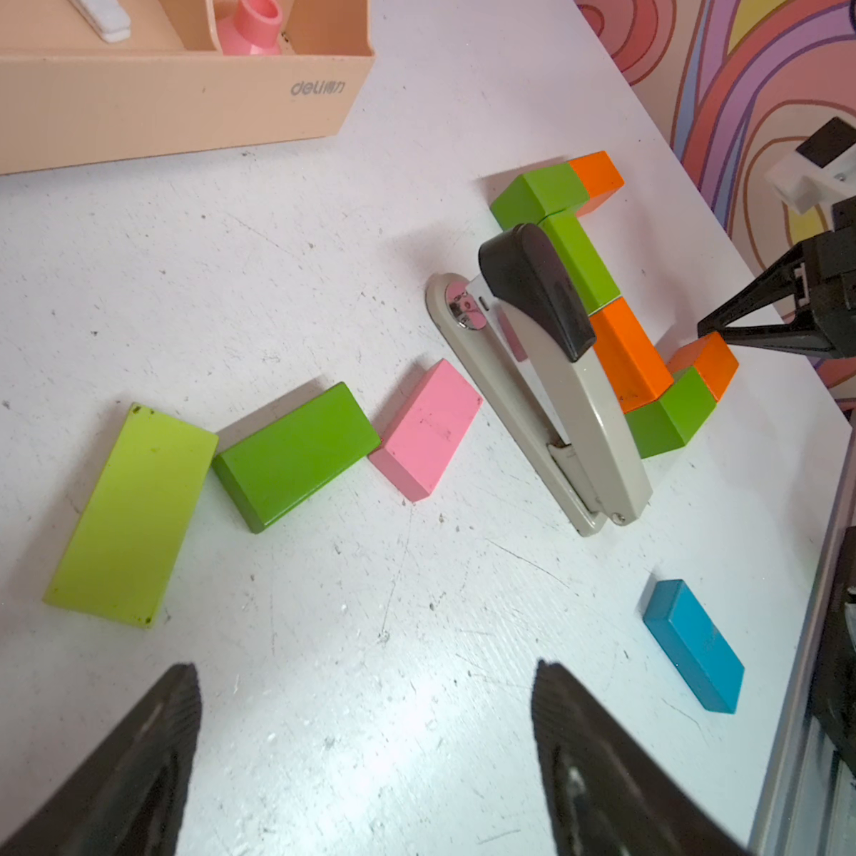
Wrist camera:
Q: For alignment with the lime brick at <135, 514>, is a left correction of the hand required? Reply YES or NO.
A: YES
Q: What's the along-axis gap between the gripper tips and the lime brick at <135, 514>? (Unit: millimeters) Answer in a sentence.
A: The approach depth from the fingertips to the lime brick at <135, 514> is about 54 mm.
